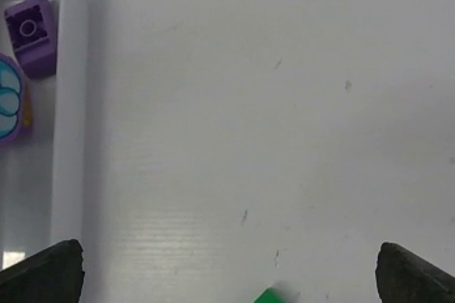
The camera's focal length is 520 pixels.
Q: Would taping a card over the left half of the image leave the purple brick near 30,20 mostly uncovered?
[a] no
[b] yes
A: a
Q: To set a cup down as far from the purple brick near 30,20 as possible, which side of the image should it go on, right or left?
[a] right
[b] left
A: a
